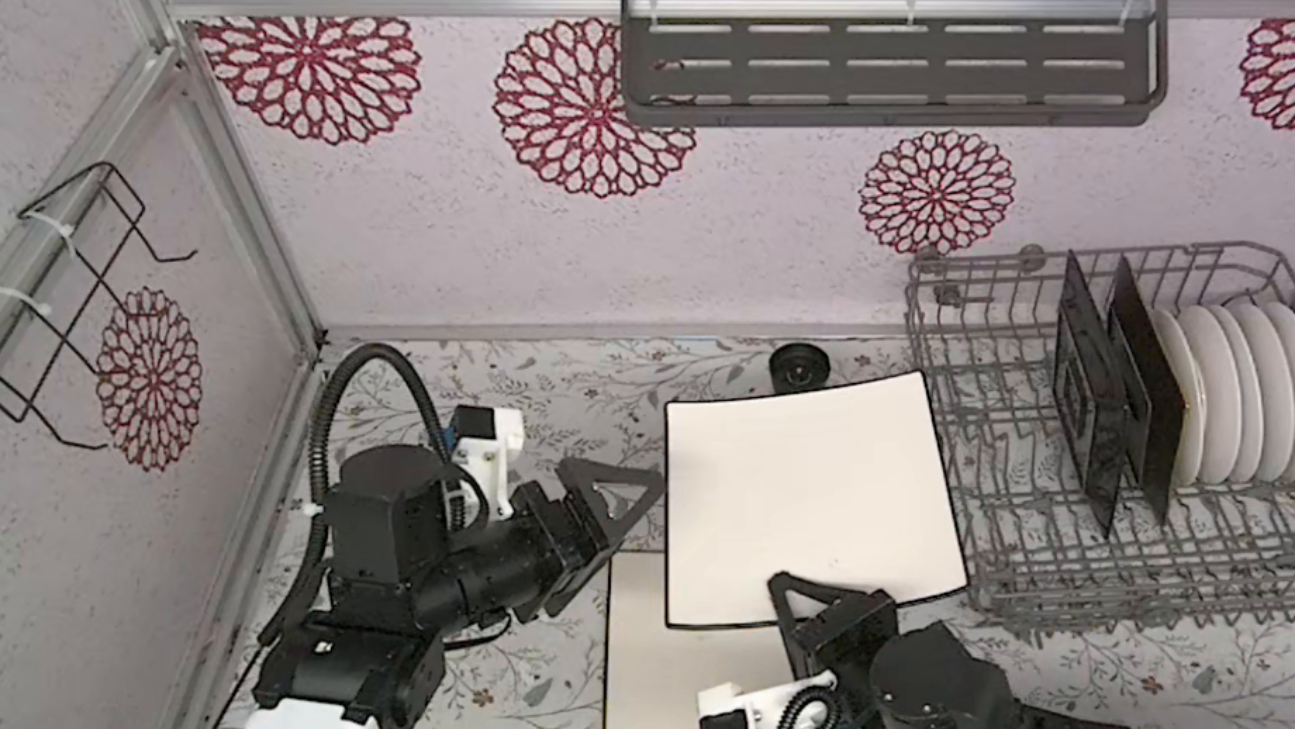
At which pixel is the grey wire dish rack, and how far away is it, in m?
(1160, 438), 0.981 m
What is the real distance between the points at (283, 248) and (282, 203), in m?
0.056
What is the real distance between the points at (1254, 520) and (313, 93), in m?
1.037
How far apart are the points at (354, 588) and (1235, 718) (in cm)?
75.5
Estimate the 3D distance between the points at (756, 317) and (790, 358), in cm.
23.5
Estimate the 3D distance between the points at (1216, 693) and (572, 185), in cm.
81.4
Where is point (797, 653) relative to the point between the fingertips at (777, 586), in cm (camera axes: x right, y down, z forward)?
1.1, 3.0, -8.8
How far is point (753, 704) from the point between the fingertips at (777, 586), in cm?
11.5
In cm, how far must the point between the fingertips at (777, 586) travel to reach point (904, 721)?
21.5
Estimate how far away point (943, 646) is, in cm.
56.9
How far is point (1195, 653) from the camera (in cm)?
97.6
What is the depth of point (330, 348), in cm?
125.8
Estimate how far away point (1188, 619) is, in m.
0.991
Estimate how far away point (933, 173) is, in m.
1.136
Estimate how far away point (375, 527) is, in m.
0.571
